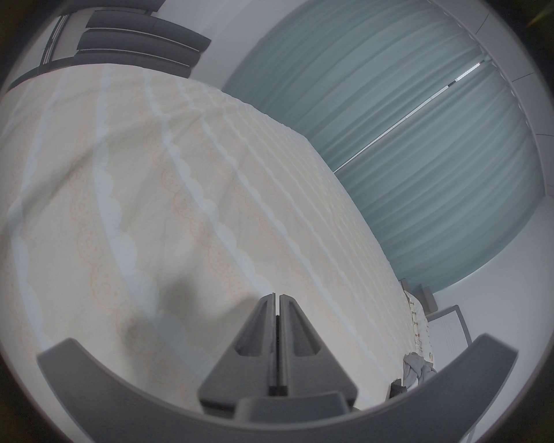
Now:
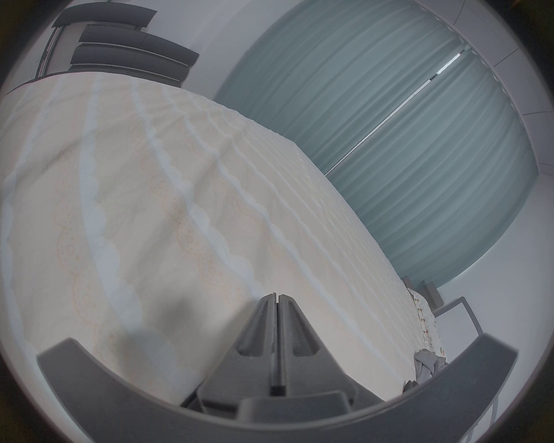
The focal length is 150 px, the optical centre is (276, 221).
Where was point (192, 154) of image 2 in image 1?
[212, 164]
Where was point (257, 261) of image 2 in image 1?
[278, 280]
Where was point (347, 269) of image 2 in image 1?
[352, 278]
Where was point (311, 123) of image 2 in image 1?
[323, 118]
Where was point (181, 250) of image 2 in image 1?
[213, 278]
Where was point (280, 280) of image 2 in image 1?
[297, 296]
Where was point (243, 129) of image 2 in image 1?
[258, 127]
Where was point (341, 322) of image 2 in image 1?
[344, 330]
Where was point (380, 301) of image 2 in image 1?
[378, 307]
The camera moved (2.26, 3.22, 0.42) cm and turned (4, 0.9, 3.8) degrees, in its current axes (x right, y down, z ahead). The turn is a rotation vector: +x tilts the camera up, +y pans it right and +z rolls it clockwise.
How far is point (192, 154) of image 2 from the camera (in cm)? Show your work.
Match in image 1: (212, 164)
Lens distortion: too large to triangulate
Depth by eye ≈ 16.4 cm
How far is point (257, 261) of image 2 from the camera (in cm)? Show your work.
Match in image 1: (278, 280)
Lens distortion: small
Corrected for the turn = (278, 280) rotated by (-4, -0.9, -3.8) degrees = (280, 292)
Disparity in y = 292 − 261 = 31 px
Pixels from centre = 292 − 221 = 71 px
Depth = (focal length × move down − pixels from centre × move ahead) / disparity = (150 × 3.22 − 71 × 0.42) / 31 = (483 − 29.82) / 31 = 453.18 / 31 = 14.6 cm
